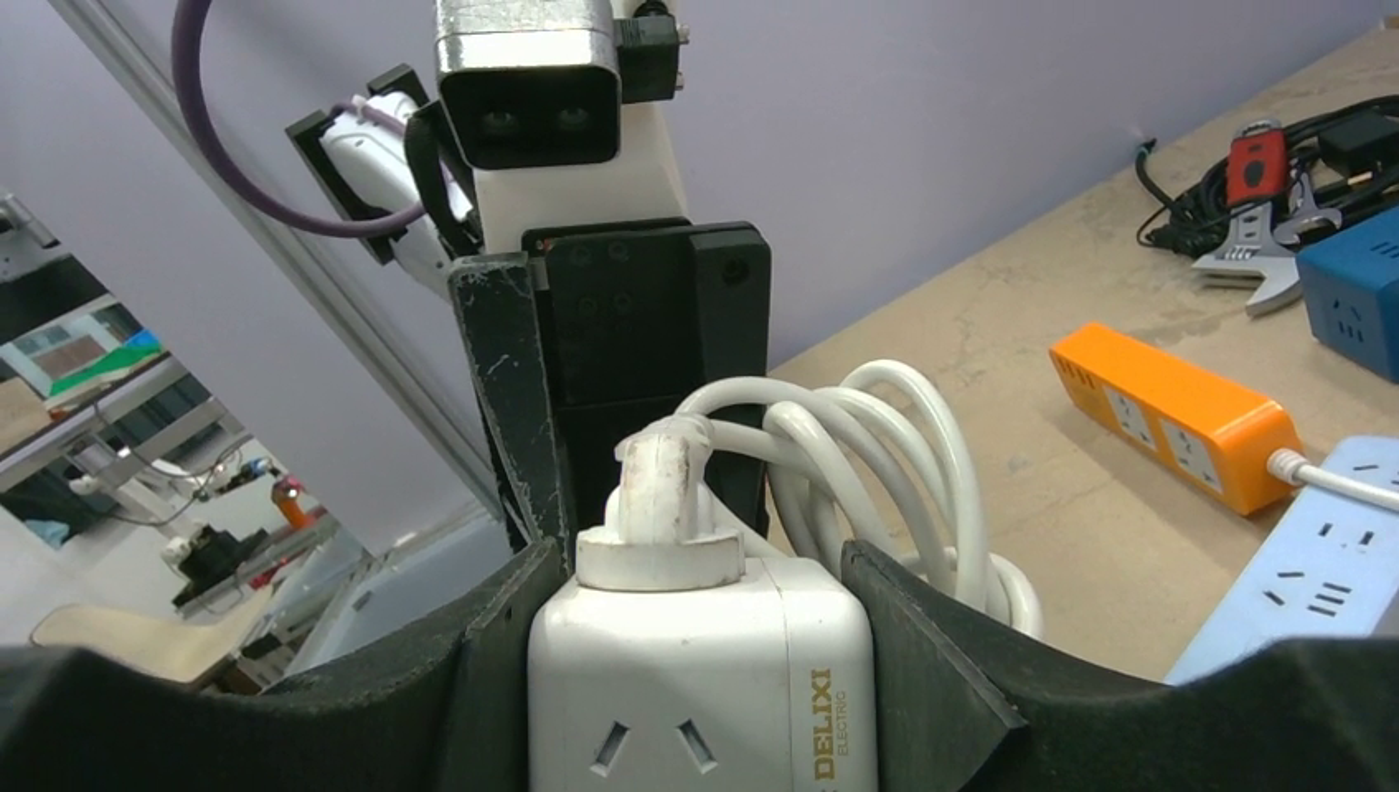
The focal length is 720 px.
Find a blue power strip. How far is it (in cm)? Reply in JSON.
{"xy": [1348, 264], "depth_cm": 34.9}
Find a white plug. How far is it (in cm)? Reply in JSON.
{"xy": [701, 647], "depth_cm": 11.5}
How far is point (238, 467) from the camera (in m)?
1.383
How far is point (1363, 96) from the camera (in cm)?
58.3
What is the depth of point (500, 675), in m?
0.098
